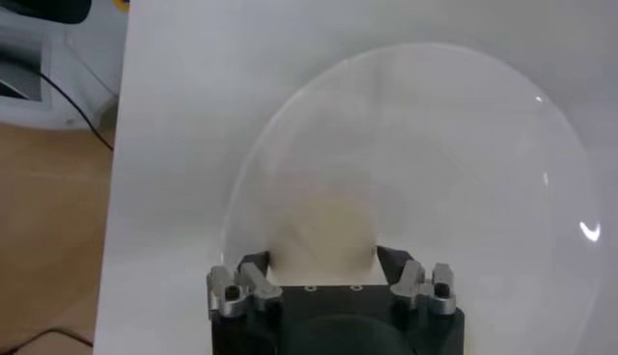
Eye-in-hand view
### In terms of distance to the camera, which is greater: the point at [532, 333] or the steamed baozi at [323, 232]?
point at [532, 333]

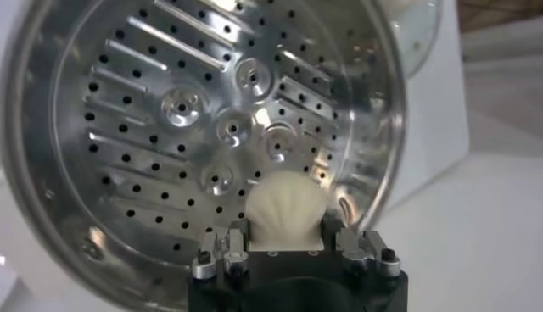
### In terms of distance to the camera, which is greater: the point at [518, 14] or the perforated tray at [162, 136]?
point at [518, 14]

